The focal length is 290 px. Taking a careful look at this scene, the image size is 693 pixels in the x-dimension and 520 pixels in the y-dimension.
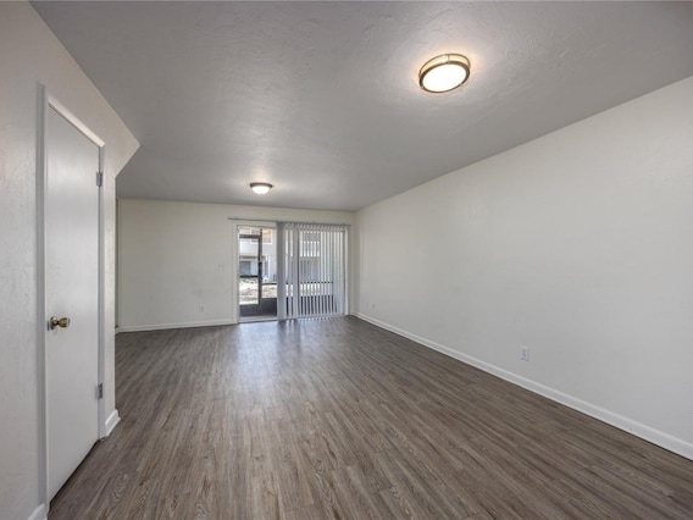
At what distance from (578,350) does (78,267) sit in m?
3.76

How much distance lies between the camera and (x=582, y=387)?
7.98 feet

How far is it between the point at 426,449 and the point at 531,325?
168 cm

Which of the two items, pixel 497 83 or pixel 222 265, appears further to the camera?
pixel 222 265

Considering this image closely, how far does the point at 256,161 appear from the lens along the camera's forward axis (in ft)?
11.2

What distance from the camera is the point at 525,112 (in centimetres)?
229

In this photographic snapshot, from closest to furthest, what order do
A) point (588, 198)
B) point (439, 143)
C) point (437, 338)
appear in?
point (588, 198) → point (439, 143) → point (437, 338)

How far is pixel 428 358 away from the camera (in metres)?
3.85

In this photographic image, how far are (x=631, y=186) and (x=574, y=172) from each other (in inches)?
17.2

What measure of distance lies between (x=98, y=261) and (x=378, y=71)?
89.6 inches

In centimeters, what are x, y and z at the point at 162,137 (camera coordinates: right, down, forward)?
(-170, -114, 273)

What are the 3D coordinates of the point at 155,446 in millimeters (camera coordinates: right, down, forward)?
(-1323, 1292, 2037)

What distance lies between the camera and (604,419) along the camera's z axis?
2.27m

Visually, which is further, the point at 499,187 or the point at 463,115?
the point at 499,187

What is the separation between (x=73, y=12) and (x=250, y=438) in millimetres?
2627

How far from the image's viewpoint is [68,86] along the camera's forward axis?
1663 millimetres

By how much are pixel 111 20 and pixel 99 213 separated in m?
1.20

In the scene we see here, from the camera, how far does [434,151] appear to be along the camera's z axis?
10.2ft

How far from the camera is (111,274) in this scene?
2.26 m

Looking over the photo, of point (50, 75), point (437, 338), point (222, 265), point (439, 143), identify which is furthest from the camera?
point (222, 265)

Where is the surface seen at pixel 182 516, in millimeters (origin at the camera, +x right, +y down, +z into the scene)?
(-818, 1283, 1464)

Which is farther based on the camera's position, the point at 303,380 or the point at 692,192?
the point at 303,380

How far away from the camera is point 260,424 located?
231 centimetres
